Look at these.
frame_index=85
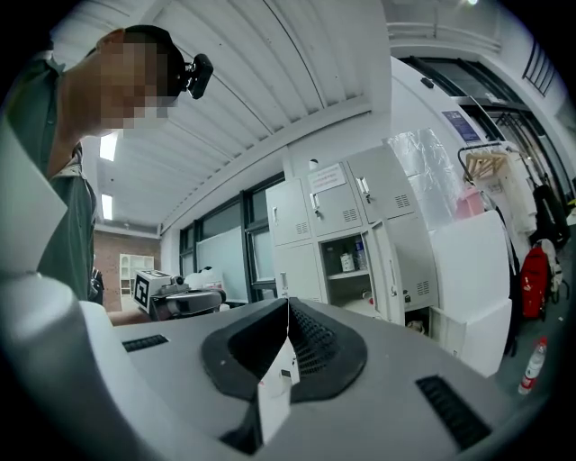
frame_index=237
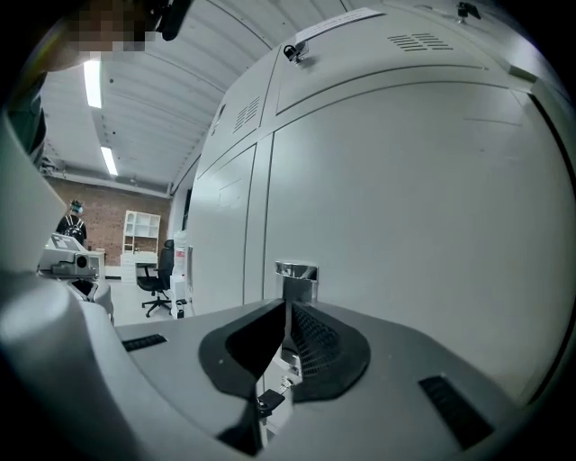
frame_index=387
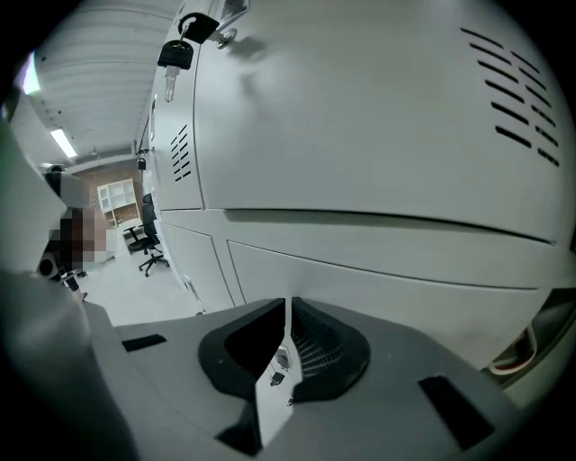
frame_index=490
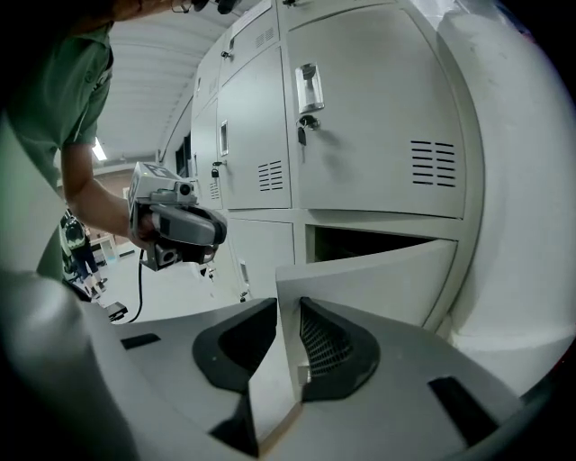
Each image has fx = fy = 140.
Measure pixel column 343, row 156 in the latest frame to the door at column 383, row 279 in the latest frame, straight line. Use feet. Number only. 0.6
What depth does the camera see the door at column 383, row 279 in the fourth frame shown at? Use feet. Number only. 0.3
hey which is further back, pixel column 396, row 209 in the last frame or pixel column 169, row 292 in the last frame pixel column 169, row 292 in the last frame
